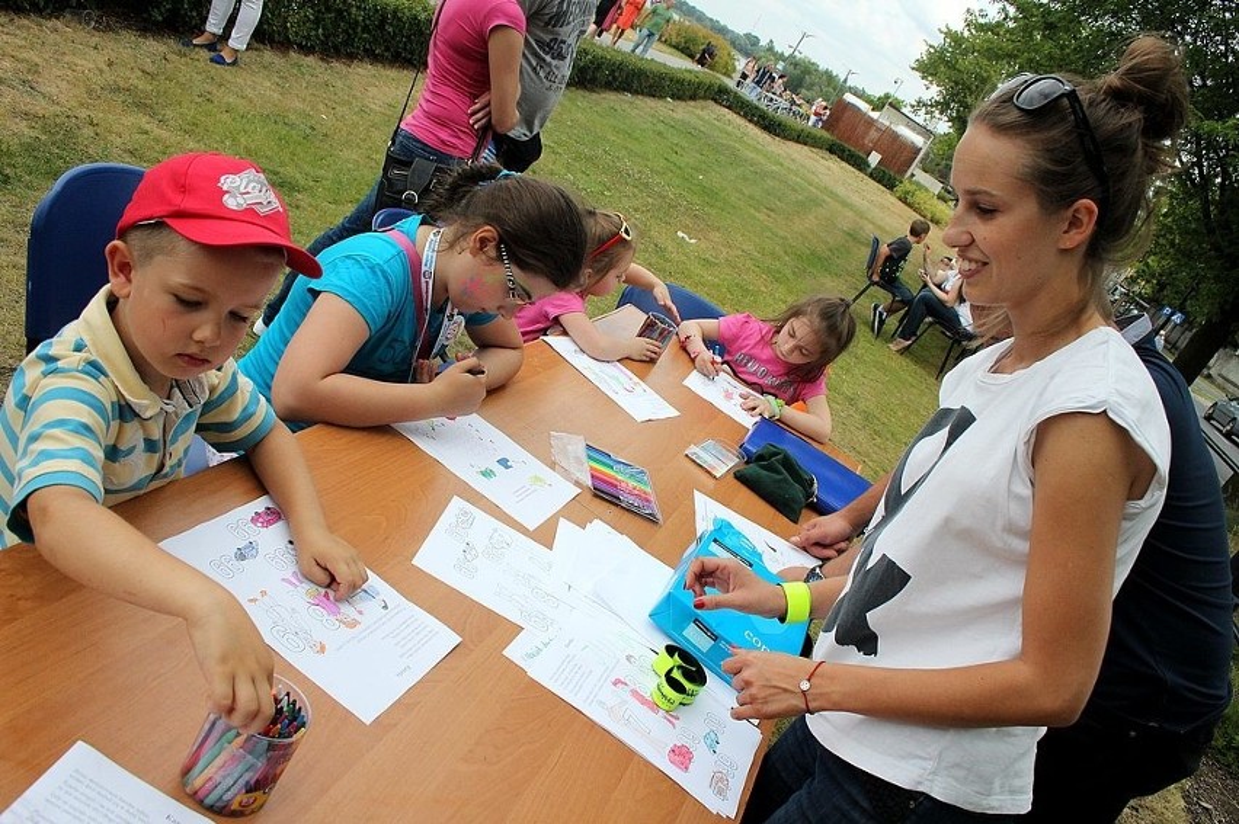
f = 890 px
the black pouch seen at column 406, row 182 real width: 144 millimeters
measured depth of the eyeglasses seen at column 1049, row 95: 814 millimeters
